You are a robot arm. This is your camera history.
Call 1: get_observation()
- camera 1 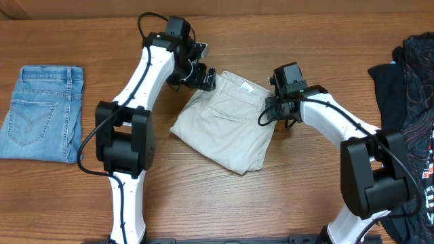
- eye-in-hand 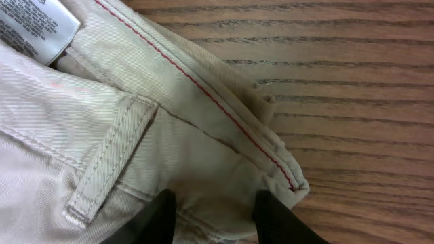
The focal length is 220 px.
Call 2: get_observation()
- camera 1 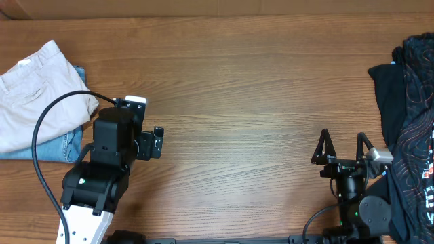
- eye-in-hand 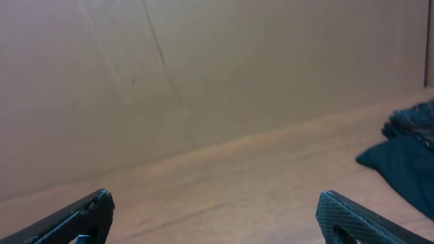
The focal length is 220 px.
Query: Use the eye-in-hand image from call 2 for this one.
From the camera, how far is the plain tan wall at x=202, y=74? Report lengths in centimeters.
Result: The estimated depth of the plain tan wall at x=202, y=74 from the camera is 59.0 cm.
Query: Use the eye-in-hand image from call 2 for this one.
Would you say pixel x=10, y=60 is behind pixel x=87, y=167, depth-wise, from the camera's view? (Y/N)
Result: N
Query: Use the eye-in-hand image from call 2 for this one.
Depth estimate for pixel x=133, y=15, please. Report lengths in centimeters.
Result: Relative to the camera, pixel x=133, y=15 sits at a depth of 53.5 cm.
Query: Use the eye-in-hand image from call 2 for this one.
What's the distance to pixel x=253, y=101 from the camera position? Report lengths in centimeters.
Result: Relative to the camera, pixel x=253, y=101 sits at a depth of 61.7 cm.
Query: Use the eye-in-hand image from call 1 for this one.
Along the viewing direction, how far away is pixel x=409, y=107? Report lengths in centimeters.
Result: The camera sees pixel x=409, y=107 at a depth of 11.1 cm.
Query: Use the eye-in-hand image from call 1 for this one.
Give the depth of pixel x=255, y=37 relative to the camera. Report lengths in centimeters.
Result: The camera sees pixel x=255, y=37 at a depth of 11.1 cm.
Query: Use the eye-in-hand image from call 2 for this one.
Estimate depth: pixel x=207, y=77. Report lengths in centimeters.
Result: Pixel x=207, y=77 has a depth from the camera of 59.2 cm.
